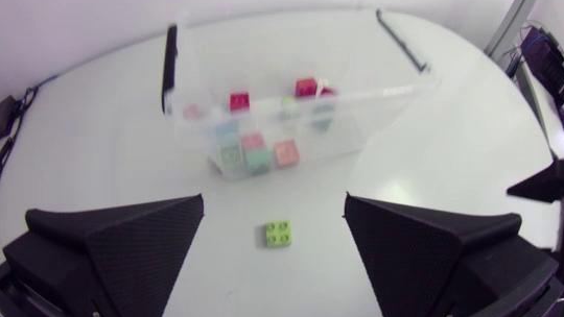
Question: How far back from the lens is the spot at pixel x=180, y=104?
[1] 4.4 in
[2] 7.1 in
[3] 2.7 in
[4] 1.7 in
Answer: [2]

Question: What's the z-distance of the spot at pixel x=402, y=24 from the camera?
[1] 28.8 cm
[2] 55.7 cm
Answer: [2]

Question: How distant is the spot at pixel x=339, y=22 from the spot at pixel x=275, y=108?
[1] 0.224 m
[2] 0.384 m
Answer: [1]

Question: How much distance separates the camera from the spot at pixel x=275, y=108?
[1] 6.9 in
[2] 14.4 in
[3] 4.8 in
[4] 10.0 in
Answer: [1]

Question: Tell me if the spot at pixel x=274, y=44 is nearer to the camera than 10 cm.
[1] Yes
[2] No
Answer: [2]

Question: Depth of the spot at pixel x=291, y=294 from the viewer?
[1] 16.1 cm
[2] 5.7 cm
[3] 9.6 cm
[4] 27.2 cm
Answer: [4]

